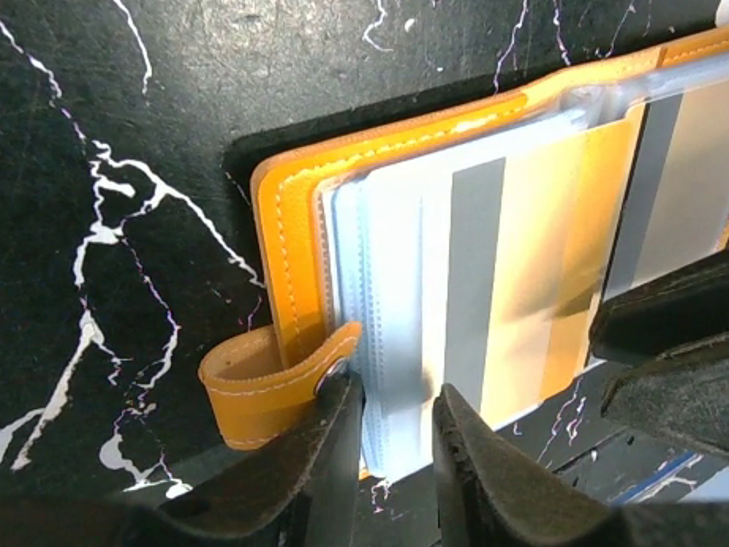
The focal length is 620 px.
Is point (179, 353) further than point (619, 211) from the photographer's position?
No

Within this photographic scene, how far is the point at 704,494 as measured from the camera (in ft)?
1.269

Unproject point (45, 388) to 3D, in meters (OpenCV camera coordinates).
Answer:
(-0.057, 0.021, 0.113)

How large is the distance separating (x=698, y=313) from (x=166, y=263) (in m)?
0.118

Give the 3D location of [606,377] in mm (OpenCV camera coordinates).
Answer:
(90, 39, 224)

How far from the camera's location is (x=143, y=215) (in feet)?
0.347

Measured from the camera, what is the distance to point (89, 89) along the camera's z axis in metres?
0.092

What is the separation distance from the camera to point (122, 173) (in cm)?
10.0

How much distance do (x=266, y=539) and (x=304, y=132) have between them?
7.6 cm

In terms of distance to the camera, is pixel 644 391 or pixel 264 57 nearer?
pixel 264 57

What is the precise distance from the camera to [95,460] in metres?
0.127

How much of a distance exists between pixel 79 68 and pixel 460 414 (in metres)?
0.083

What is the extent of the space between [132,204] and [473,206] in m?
0.063

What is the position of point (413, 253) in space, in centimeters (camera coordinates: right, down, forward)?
(1.0, -0.4, 12.3)

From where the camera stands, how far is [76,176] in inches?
3.84

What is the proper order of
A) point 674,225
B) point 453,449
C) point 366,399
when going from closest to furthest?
1. point 453,449
2. point 366,399
3. point 674,225

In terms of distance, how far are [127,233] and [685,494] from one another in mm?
374

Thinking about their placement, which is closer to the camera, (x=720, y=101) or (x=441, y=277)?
(x=441, y=277)

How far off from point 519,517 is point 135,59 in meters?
0.081

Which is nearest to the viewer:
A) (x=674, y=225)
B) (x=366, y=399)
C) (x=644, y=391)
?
(x=644, y=391)

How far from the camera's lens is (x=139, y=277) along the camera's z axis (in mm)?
111

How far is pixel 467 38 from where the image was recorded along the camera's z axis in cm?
11.9

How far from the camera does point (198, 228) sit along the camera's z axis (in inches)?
4.40
